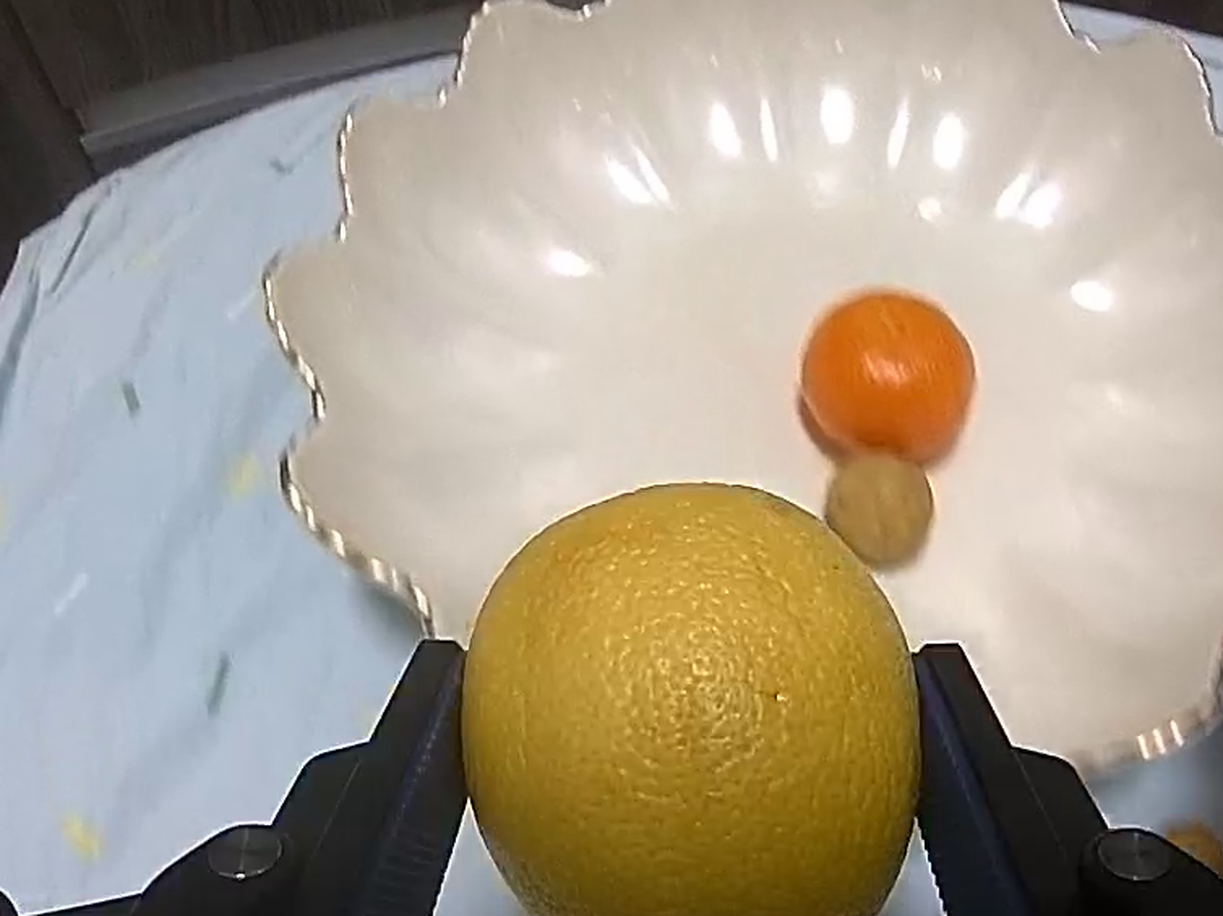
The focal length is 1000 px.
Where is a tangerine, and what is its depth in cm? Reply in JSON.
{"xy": [883, 373], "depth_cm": 24.1}
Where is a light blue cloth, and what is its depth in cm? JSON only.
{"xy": [117, 644], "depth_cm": 23.8}
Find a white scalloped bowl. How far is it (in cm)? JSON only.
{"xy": [586, 256], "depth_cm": 30.4}
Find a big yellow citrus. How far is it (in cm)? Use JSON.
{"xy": [685, 667], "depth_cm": 9.1}
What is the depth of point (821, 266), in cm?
30.6
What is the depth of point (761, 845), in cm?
8.6
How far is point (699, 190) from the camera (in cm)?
31.8
